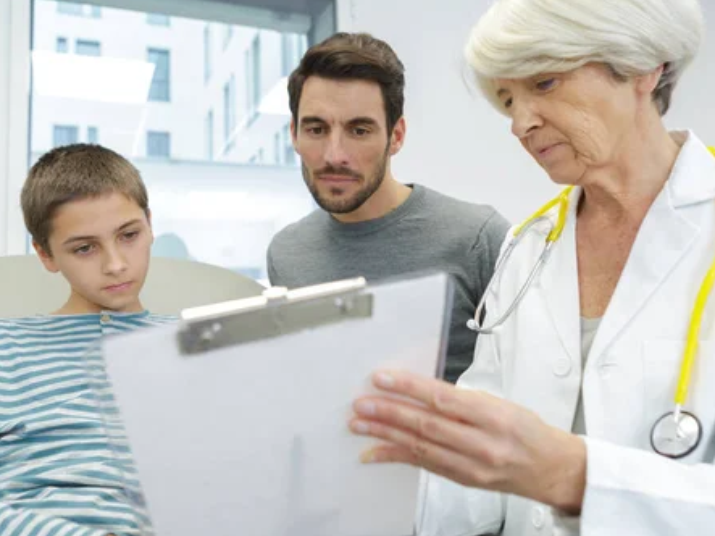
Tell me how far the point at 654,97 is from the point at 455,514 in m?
0.66

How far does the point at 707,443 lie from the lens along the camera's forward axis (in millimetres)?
829

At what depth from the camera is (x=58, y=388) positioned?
108 centimetres

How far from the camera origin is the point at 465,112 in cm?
271

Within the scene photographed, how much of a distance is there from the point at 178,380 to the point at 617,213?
753 mm

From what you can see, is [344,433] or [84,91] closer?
[344,433]

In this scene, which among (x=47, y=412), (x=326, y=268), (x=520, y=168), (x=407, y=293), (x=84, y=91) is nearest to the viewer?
(x=407, y=293)

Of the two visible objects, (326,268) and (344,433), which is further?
(326,268)

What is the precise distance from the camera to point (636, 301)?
0.94m

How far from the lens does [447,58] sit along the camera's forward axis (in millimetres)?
2708

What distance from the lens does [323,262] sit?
162 centimetres

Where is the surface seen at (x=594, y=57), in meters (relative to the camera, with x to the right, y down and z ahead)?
(0.31, -0.28, 0.94)

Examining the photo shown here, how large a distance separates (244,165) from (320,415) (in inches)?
75.5

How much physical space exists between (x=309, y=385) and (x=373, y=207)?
105 centimetres

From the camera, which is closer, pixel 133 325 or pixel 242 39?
pixel 133 325

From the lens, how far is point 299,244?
1697 mm

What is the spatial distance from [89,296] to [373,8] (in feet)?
5.86

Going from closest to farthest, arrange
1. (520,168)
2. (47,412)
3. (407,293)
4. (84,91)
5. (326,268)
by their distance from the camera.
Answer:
(407,293)
(47,412)
(326,268)
(84,91)
(520,168)

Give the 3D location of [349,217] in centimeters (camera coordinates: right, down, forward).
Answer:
(-2, -12, 162)

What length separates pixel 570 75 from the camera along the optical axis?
3.16ft

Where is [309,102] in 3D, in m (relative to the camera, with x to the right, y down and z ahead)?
(-0.11, -0.36, 1.54)

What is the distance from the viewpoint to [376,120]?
1540 mm

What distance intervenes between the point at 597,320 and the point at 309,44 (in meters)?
1.92
